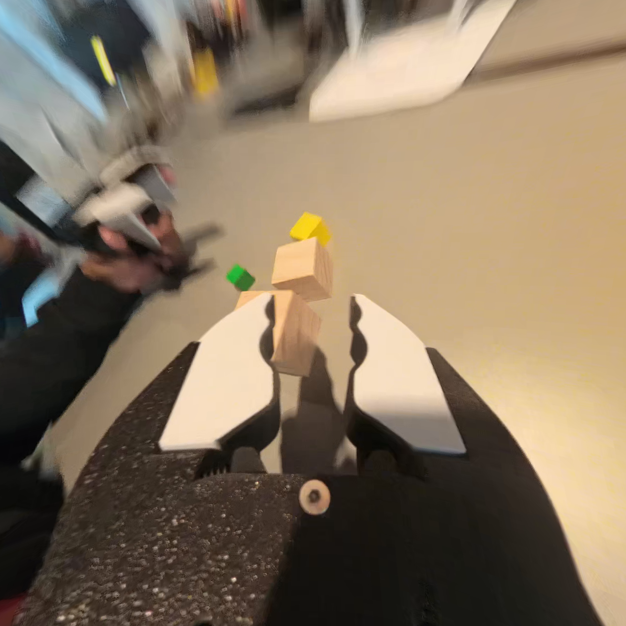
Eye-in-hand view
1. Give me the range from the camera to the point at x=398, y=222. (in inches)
9.2 inches
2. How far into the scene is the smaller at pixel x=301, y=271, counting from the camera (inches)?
8.1 inches
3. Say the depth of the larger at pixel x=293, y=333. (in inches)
7.3 inches
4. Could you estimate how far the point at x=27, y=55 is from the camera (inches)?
163.2 inches
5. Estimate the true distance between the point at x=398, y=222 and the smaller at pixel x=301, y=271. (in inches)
3.9 inches
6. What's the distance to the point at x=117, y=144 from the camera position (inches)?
101.0 inches
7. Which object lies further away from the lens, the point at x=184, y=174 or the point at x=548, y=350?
the point at x=184, y=174
